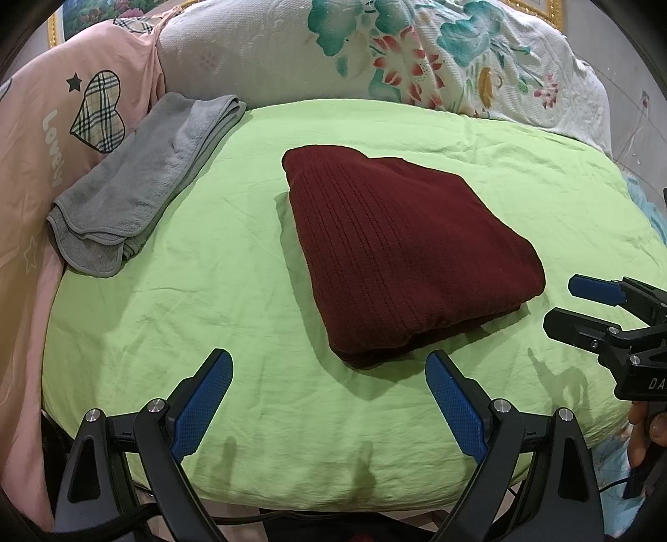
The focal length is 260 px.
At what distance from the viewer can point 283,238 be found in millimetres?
299

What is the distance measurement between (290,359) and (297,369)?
0.011 m

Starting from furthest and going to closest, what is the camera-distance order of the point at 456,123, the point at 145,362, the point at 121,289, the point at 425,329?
the point at 456,123, the point at 121,289, the point at 145,362, the point at 425,329

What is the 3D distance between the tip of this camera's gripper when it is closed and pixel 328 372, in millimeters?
83

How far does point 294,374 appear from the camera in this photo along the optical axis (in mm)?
202

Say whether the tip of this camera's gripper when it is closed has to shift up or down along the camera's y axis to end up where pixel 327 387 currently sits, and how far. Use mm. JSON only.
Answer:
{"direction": "down", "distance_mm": 53}

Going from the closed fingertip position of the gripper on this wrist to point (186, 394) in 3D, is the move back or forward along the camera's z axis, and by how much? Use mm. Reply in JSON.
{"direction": "back", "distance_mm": 56}

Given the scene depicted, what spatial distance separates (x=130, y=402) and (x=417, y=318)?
0.273 metres

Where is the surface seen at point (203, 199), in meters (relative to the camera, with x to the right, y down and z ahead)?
(-0.201, -0.128, 0.363)

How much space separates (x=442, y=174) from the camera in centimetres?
30.8

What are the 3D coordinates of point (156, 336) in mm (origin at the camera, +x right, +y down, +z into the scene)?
(-181, 60, 223)

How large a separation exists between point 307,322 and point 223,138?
1.524ft

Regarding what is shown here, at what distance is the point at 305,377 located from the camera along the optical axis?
20.0 centimetres

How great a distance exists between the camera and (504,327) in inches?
8.42

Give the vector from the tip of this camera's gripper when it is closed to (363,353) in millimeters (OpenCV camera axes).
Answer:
(29, 27, 74)

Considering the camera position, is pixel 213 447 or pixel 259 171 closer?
pixel 213 447

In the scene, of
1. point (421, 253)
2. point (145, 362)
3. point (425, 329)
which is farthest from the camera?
point (145, 362)

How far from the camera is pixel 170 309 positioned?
24.2cm

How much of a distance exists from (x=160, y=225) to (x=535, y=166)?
2.370 ft

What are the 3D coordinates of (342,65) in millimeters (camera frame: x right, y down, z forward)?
(31, -496, 445)

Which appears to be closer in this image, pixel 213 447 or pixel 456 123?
pixel 213 447

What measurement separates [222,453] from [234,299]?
150 millimetres

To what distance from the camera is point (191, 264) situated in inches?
11.09

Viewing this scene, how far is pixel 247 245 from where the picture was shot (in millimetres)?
295

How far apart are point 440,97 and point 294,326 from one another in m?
0.637

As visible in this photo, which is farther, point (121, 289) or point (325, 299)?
point (121, 289)

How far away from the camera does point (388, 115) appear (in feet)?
1.546
